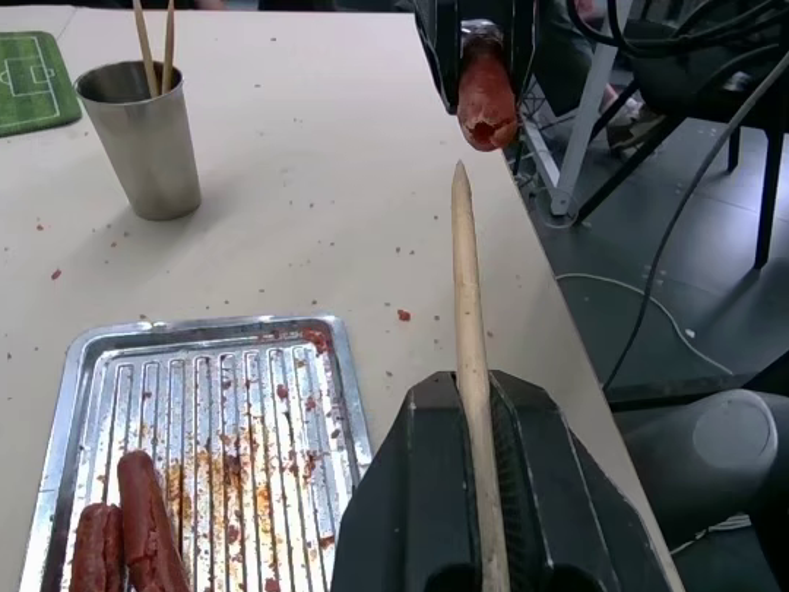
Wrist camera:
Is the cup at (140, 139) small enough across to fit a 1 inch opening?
no

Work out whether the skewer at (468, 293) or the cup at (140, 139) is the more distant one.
the cup

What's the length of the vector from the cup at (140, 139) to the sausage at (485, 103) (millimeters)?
280 millimeters

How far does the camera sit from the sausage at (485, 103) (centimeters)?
14.7 centimeters

